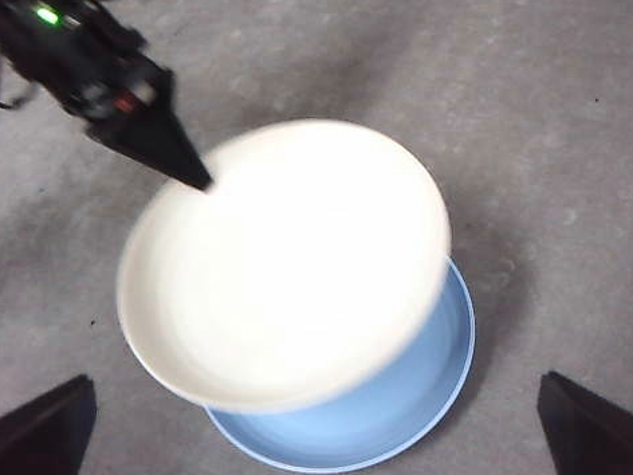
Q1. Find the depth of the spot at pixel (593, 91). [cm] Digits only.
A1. 52.5

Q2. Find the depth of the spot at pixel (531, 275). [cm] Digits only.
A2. 44.0

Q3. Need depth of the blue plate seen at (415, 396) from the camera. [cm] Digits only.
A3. 40.3

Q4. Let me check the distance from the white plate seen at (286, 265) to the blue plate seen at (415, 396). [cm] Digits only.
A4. 12.5

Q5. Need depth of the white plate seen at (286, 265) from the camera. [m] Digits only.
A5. 0.379

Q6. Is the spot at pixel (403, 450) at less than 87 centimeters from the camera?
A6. Yes

